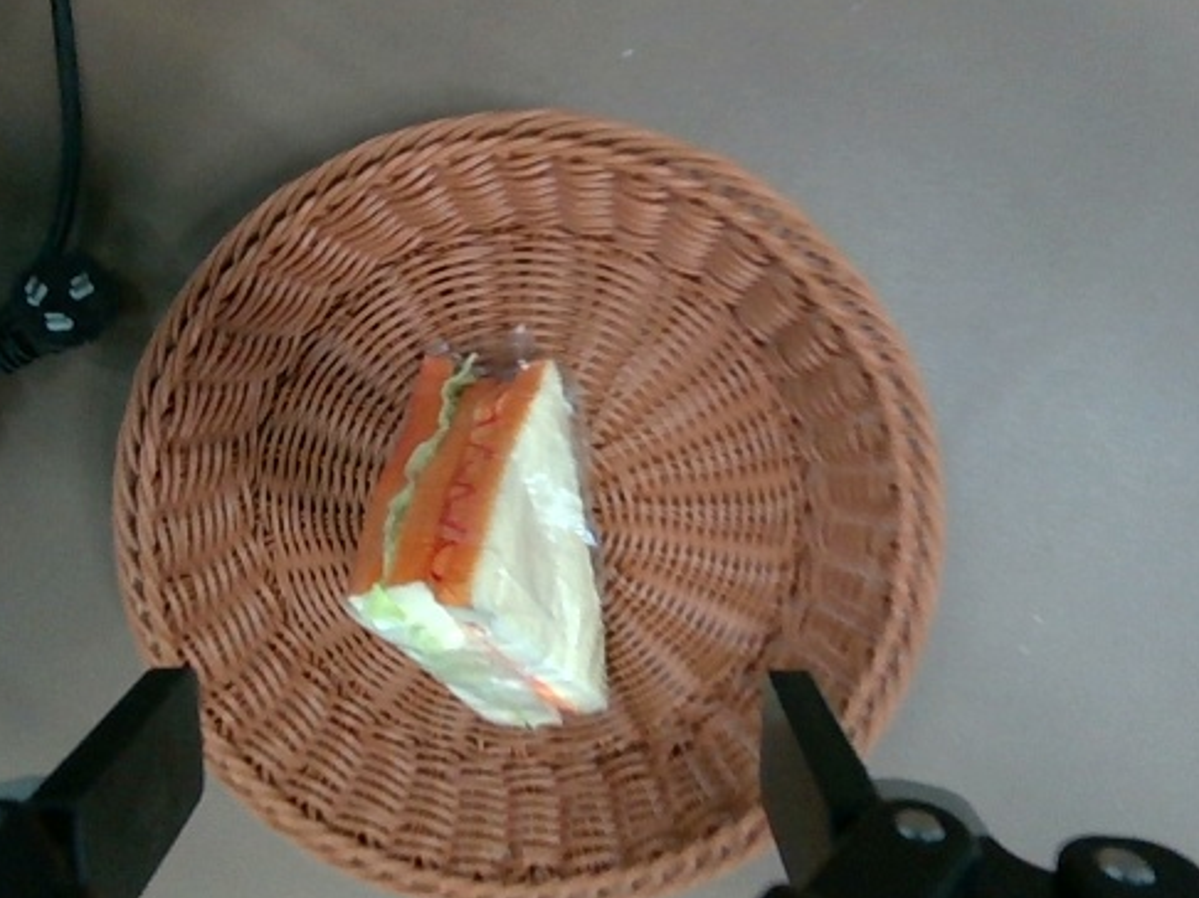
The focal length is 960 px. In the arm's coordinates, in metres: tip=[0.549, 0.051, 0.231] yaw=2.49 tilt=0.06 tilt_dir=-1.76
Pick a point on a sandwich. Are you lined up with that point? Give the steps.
Sandwich: pixel (472, 576)
Where the gripper would land: (530, 496)
Error right in the image ~ -0.014 m
Error up in the image ~ -0.012 m
Image right, in the arm's axes = (cos(yaw), sin(yaw)) = (cos(2.49), sin(2.49)) = (-0.795, 0.606)
Image up, in the arm's axes = (-sin(yaw), cos(yaw)) = (-0.606, -0.795)
Move = error right * image right + error up * image up = -0.014 * (-0.795, 0.606) + (-0.012) * (-0.606, -0.795) = (0.018, 0.001) m
New position = tip + move = (0.549, 0.051) + (0.018, 0.001) = (0.567, 0.052) m
Distance to move = sqrt(0.018**2 + 0.001**2) = 0.018 m
Lined up (within 0.02 m)? 0.018 < 0.02, so yes
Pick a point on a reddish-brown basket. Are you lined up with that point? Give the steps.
Reddish-brown basket: pixel (758, 420)
Where the gripper would land: (530, 496)
Error right in the image ~ 0.084 m
Error up in the image ~ 0.011 m
Image right, in the arm's axes = (cos(yaw), sin(yaw)) = (cos(2.49), sin(2.49)) = (-0.795, 0.606)
Image up, in the arm's axes = (-sin(yaw), cos(yaw)) = (-0.606, -0.795)
Move = error right * image right + error up * image up = 0.084 * (-0.795, 0.606) + 0.011 * (-0.606, -0.795) = (-0.073, 0.042) m
New position = tip + move = (0.549, 0.051) + (-0.073, 0.042) = (0.476, 0.093) m
Distance to move = sqrt((-0.073)**2 + 0.042**2) = 0.084 m
Lined up (within 0.02 m)? 0.084 >= 0.02, so no
